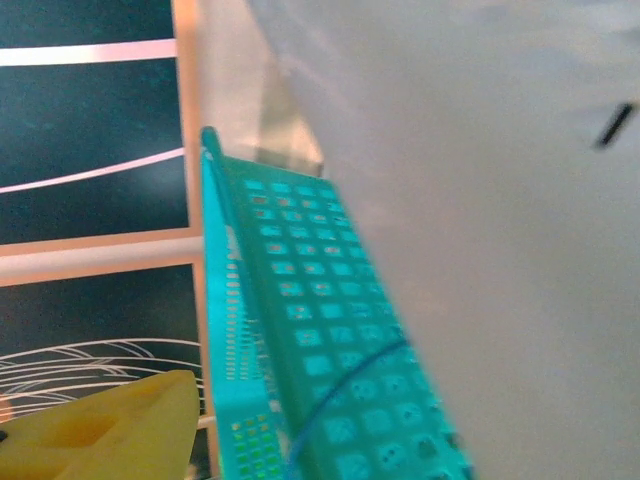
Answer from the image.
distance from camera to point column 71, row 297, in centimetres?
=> 34.5
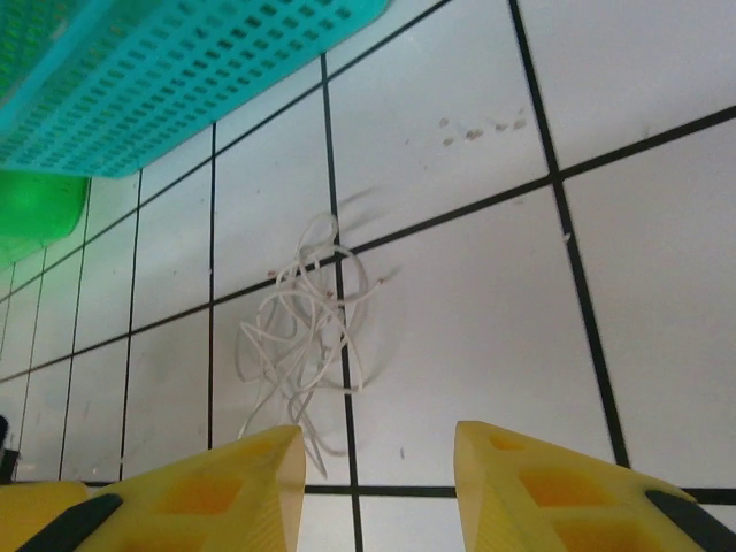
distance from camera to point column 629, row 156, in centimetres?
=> 14.2
